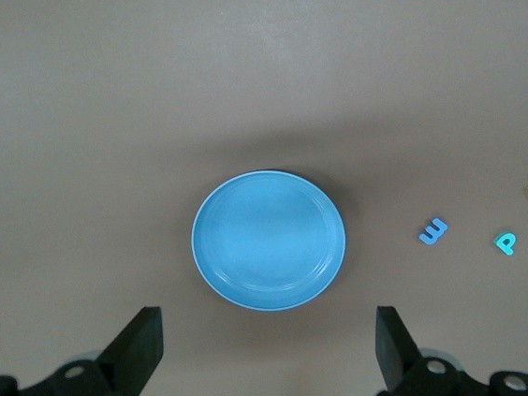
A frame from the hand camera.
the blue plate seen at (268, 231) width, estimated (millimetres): 196
